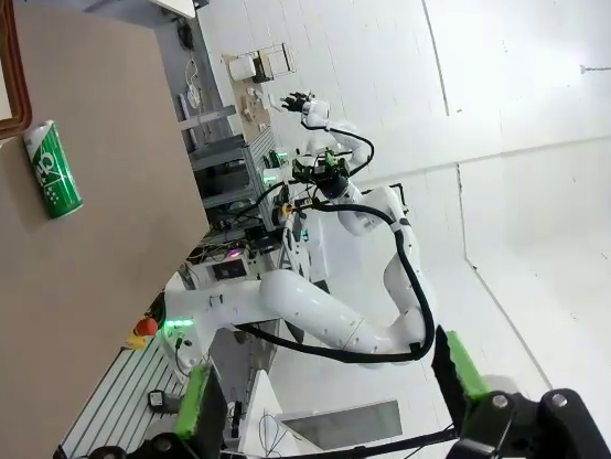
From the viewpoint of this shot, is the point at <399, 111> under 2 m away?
No
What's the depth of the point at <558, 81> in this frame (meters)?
Maybe 3.458 m.
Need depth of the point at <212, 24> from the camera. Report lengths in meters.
3.929 m.
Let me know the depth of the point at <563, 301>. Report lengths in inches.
Around 120.6 in.
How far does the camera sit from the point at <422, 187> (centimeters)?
429.0 cm, roughly.
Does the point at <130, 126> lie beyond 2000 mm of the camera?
No
